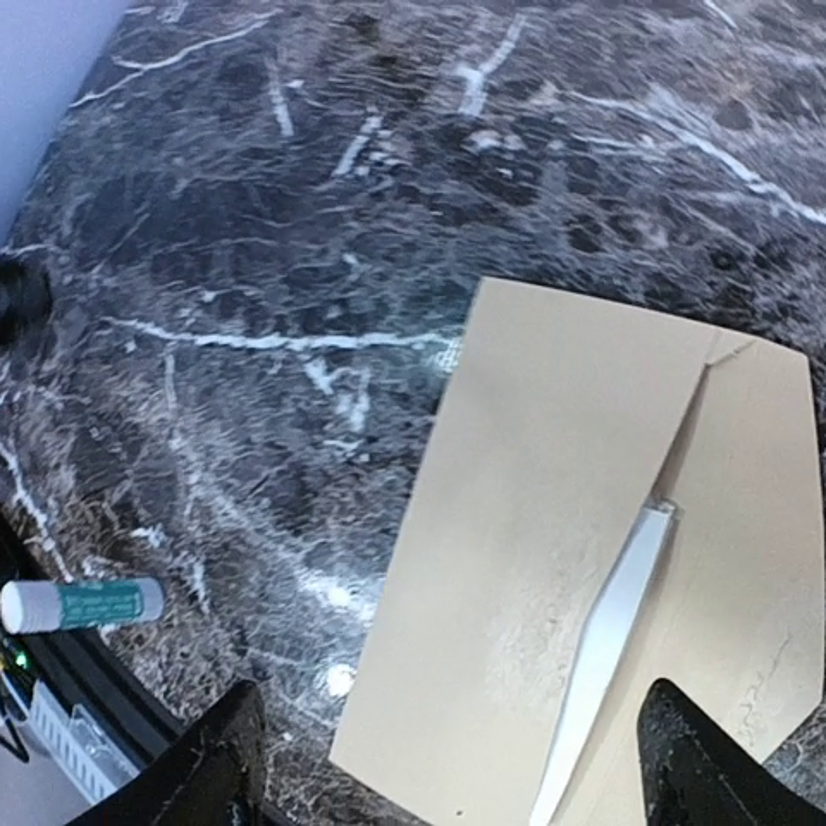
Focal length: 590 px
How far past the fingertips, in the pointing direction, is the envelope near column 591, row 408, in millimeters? Approximately 124 millimeters.
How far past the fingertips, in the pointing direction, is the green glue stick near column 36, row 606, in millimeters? Approximately 90 millimeters.
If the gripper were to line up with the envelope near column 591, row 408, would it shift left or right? Right.
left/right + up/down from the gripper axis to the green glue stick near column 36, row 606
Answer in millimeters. Left 186 millimeters; down 81 millimeters.
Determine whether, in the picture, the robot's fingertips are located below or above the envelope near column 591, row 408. Below.
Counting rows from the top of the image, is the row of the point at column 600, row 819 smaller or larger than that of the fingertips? Larger.
